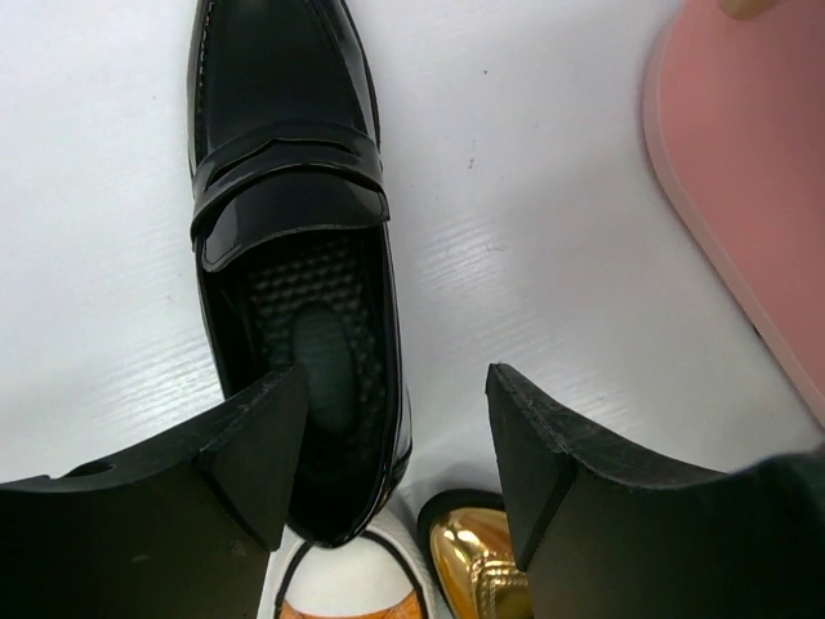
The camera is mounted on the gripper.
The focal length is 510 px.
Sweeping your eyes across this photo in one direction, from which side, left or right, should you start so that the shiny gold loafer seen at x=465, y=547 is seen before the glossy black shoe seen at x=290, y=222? Right.
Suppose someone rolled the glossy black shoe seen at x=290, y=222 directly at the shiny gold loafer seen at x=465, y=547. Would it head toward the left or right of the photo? Right.
